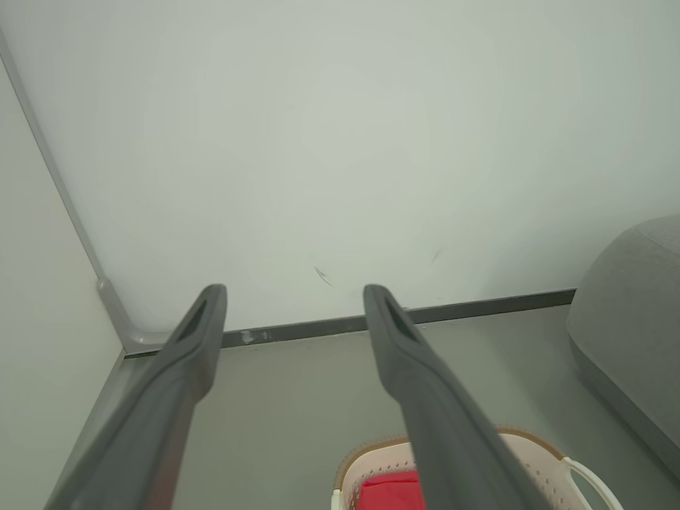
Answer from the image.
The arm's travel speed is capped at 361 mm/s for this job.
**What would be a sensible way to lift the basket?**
Lift it by its handles, keeping it level.

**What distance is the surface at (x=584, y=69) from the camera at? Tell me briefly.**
The camera is 70.2 centimetres from the surface at (x=584, y=69).

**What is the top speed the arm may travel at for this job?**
The arm may travel at up to 361 mm/s.

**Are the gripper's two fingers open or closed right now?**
They are open, with a clear gap between them.

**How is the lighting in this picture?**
The scene is lit with soft, even light and no harsh shadows.

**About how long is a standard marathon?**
A standard marathon is about 42.2 kilometres long.

